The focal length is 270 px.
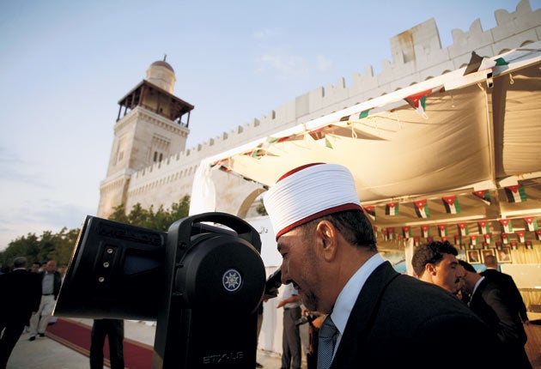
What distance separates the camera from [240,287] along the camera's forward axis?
2.76 feet

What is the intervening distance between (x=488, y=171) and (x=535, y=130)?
133 centimetres

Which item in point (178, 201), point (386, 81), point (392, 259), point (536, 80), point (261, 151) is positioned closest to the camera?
point (536, 80)

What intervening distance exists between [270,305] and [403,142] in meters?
4.45

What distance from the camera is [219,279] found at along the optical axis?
0.80m

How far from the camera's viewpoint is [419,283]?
73cm

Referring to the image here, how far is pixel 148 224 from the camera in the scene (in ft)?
49.0

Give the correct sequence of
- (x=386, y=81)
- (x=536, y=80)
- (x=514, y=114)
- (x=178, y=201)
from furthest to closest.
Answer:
(x=178, y=201)
(x=386, y=81)
(x=514, y=114)
(x=536, y=80)

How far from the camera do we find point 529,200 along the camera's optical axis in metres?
5.63

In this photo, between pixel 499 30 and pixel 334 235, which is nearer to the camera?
pixel 334 235

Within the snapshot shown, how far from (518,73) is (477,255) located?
49.4 feet

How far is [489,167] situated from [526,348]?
2.70 meters

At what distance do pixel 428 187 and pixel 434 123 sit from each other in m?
2.22

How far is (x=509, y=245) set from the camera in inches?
505

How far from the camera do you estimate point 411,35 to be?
12.1 m

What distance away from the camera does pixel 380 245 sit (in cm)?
1159

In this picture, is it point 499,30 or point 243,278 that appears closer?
point 243,278

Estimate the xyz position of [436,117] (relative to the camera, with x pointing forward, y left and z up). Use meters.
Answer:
(3.24, -2.01, 0.82)

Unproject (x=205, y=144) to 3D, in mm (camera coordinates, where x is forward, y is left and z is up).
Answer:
(20938, 5066, 3120)

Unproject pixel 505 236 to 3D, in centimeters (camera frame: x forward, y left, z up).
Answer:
(994, -871, -193)

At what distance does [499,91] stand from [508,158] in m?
1.88

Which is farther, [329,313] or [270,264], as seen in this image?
[270,264]

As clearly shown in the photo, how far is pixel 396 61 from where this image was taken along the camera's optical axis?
477 inches
